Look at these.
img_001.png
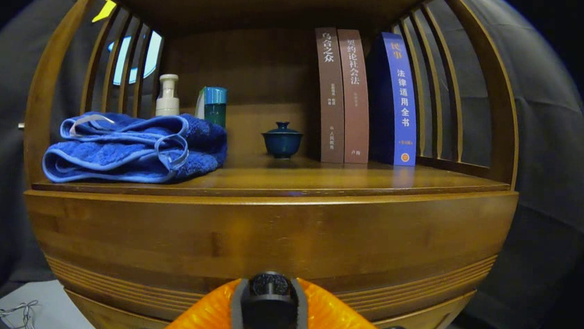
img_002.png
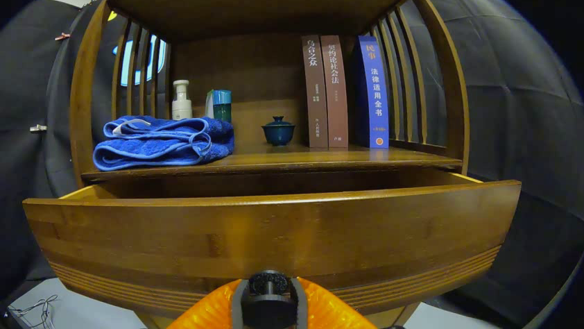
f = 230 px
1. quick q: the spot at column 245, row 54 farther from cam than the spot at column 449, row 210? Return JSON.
{"answer": true}
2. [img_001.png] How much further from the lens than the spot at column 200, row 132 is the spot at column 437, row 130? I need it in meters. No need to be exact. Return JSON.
{"answer_m": 0.10}
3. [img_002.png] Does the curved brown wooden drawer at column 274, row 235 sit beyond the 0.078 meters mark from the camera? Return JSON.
{"answer": true}
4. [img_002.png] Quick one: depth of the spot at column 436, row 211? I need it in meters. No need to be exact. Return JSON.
{"answer_m": 0.15}
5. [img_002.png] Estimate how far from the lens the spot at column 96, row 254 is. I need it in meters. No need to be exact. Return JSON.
{"answer_m": 0.12}
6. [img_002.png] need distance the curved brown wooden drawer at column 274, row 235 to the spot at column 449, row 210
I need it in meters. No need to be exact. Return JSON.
{"answer_m": 0.14}
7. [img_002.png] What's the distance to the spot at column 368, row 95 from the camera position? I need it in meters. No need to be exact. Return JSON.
{"answer_m": 0.40}
